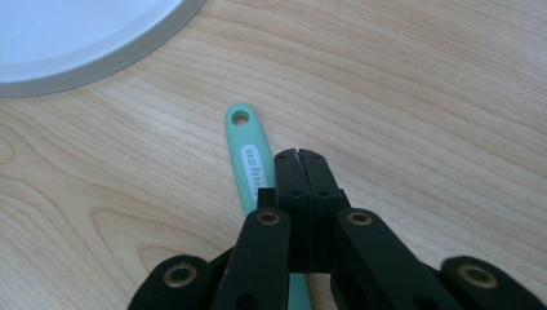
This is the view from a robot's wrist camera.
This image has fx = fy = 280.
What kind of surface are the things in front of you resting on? A light wood-grain tabletop
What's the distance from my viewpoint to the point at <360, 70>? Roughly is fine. Approx. 13cm.
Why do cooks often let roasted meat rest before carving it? Resting helps the meat hold on to its juices, so less runs out when it is cut.
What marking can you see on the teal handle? It has a pale, rounded label with dark lettering on it.
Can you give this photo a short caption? Gripper above a teal-handled utensil
